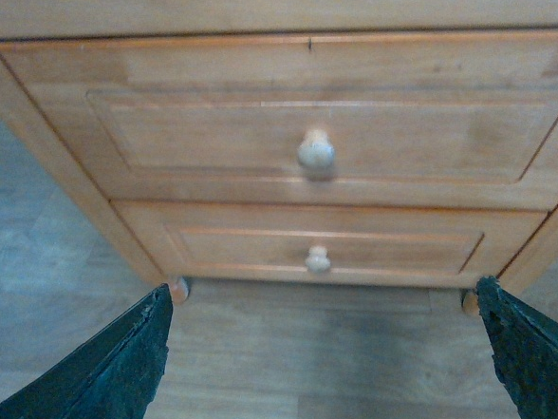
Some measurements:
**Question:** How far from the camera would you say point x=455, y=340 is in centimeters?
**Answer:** 47.5 centimetres

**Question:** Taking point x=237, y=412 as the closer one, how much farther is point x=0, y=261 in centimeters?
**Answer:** 17.4 centimetres

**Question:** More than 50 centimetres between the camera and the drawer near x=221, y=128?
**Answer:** no

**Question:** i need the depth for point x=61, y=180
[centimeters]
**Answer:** 31.6 centimetres

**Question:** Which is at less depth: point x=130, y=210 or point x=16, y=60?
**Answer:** point x=16, y=60

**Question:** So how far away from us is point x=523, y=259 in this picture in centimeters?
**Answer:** 34.7 centimetres

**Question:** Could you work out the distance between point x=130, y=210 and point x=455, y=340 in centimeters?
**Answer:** 41.8 centimetres

